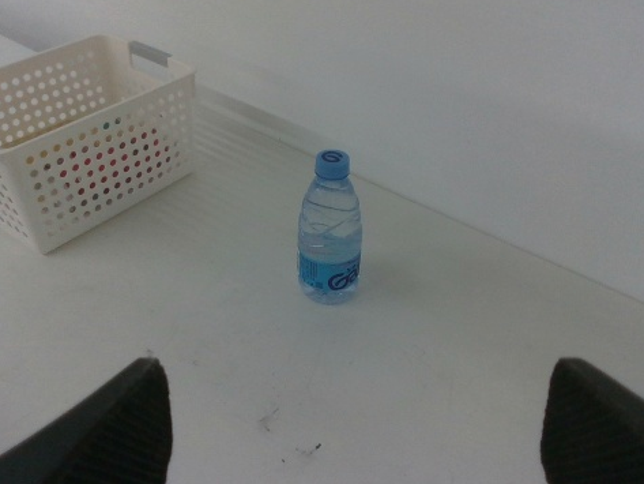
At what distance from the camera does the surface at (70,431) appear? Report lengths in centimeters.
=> ~8.7cm.
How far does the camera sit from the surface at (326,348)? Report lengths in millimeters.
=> ~599mm.
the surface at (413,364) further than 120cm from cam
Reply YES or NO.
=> NO.
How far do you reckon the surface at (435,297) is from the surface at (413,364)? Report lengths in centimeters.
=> ~10.2cm.
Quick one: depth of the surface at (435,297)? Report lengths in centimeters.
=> ~66.9cm.
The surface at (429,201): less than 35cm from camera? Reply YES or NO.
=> NO.
